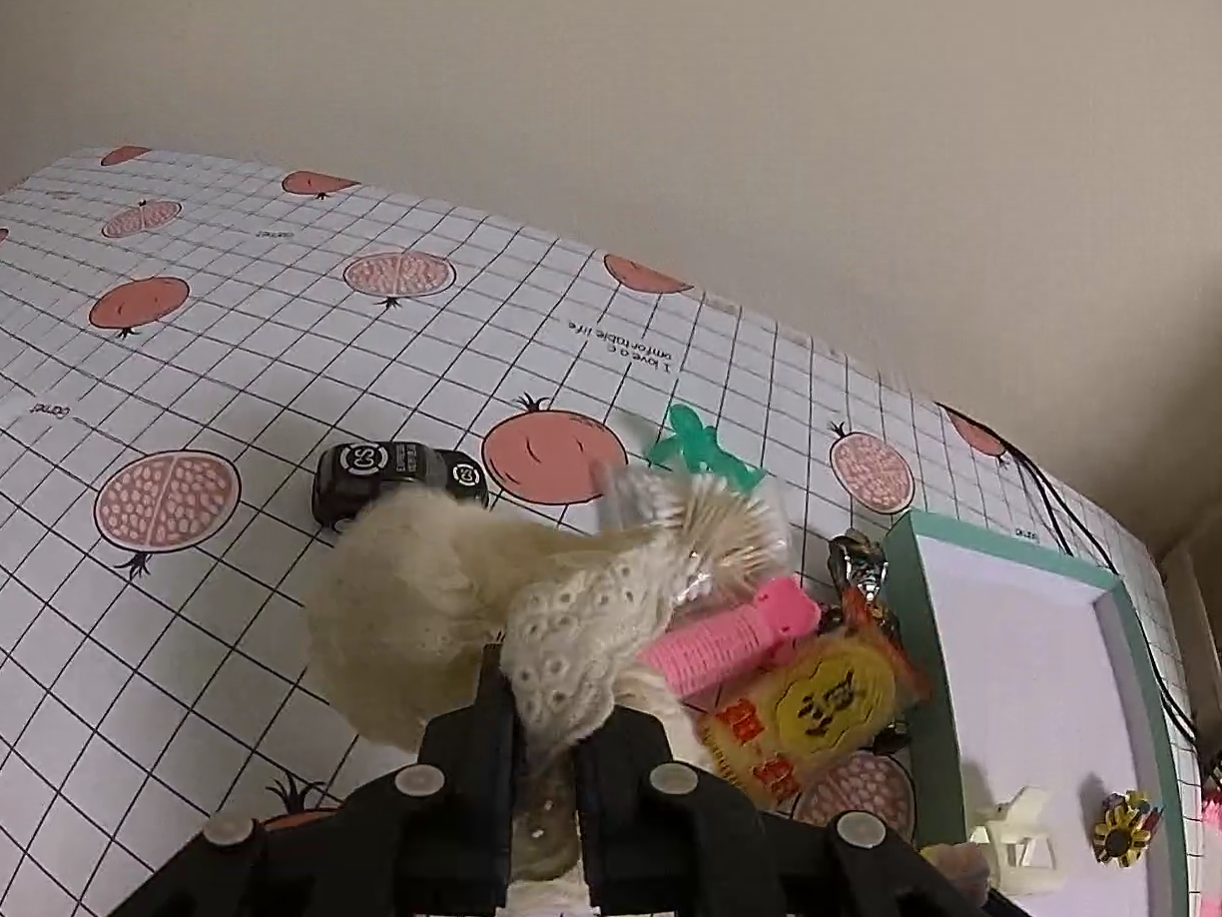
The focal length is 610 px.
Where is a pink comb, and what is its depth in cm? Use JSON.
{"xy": [723, 646], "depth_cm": 21.0}
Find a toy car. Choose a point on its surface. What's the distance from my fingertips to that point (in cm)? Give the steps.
Where the fingertips would meet: at (531, 664), depth ≈ 13.1 cm
Toy car: at (356, 474), depth ≈ 23.2 cm
Forward = object depth − fingertip depth = 23.2 − 13.1 = 10.1 cm
Right of the fingertips ≈ -6.8 cm
Down from the fingertips ≈ -4.6 cm
Straight-line distance = √(forward² + right² + down²) = √(10.1² + (-6.8)² + (-4.6)²) = 13.0 cm
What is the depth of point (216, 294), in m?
0.340
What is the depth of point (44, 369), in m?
0.277
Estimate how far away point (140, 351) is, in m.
0.297
